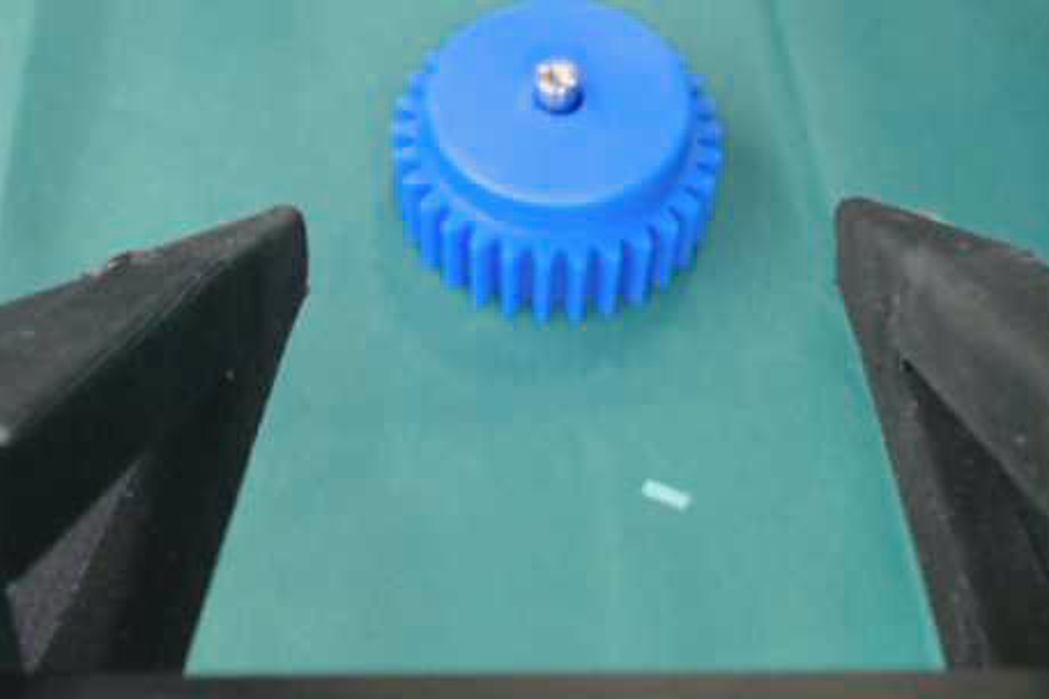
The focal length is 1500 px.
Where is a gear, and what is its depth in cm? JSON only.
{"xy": [557, 157], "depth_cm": 38.7}
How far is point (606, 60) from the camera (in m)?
0.409
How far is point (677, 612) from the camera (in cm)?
35.5
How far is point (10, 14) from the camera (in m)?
0.464
